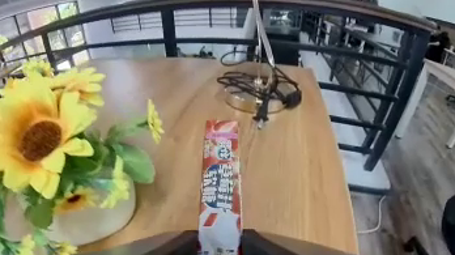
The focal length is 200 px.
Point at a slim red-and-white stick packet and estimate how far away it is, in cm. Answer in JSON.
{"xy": [220, 181], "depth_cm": 12.3}
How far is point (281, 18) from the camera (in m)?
5.033
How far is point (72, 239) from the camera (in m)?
0.167
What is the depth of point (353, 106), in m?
1.489
